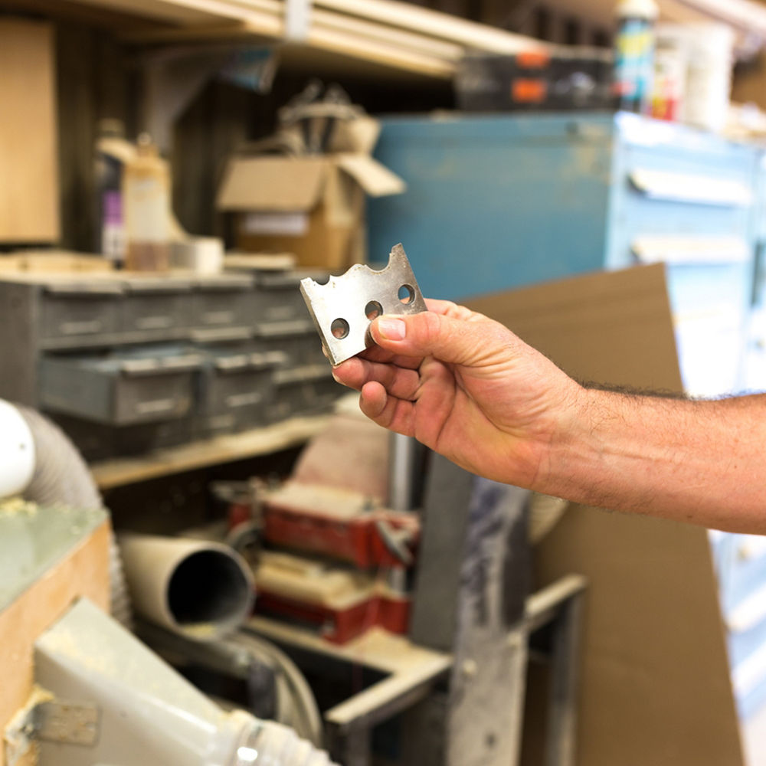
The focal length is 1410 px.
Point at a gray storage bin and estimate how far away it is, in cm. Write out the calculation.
Position in the image: (119, 385)
Edges: (40, 388), (191, 384)
Span in the image = √((191 - 40)² + (388 - 384)²) = 151 px
Real span ≈ 24.0 cm
Distance = focal length × real span / span in the image = 1410 × 24.0 / 151 = 224.1 cm
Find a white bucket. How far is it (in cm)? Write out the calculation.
Position in the image: (702, 70)
Edges: (694, 23), (715, 131)
Span in the image = √((715 - 694)² + (131 - 23)²) = 110 px
Real span ≈ 25.5 cm
Distance = focal length × real span / span in the image = 1410 × 25.5 / 110 = 326.9 cm
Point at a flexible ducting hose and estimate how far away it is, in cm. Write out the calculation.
Position in the image: (70, 491)
Edges: (24, 407), (130, 624)
Span in the image = √((130 - 24)² + (624 - 407)²) = 242 px
Real span ≈ 35.7 cm
Distance = focal length × real span / span in the image = 1410 × 35.7 / 242 = 208.0 cm
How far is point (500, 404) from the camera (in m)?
1.794
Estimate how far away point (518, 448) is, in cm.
182.5
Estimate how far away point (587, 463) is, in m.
1.829
